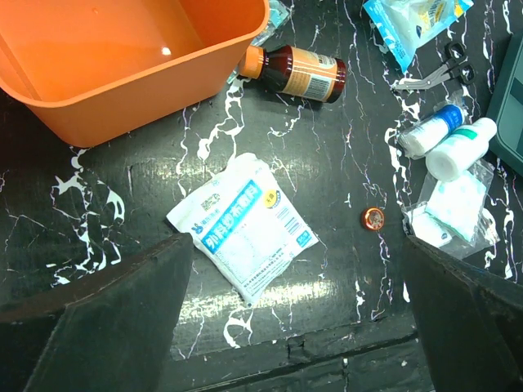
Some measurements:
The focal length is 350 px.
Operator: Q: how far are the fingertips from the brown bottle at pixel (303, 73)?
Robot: My estimate: 0.22 meters.
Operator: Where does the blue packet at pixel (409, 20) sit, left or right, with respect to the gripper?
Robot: Right, that's it.
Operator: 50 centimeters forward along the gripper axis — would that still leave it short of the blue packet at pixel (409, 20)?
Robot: No.
